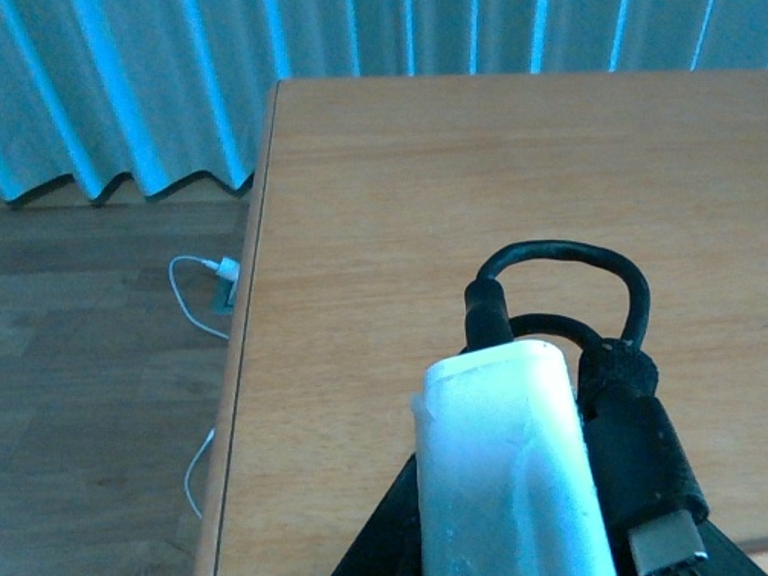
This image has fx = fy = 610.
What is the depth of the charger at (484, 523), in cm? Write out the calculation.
Actual size ~ 2.1 cm
Endpoints: (422, 528), (600, 514)
Size in the image = sqrt((600 - 422)**2 + (528 - 514)**2) = 179 px
Depth = focal length * actual size / size in the image = 610 * 2.1 / 179 = 7.2 cm
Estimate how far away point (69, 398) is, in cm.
87.9
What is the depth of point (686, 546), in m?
0.067
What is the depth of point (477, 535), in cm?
6.9
